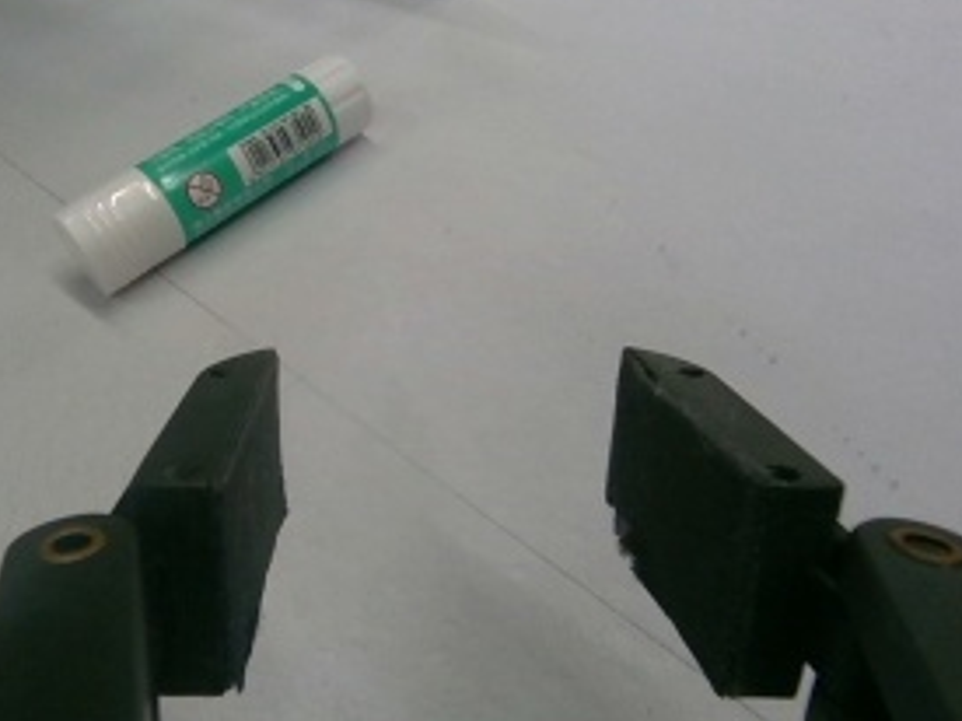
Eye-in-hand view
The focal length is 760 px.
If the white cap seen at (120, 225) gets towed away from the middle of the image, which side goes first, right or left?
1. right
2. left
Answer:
2
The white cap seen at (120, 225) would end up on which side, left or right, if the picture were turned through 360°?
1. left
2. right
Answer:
1
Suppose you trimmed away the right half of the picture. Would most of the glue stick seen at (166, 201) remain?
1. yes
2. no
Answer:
1
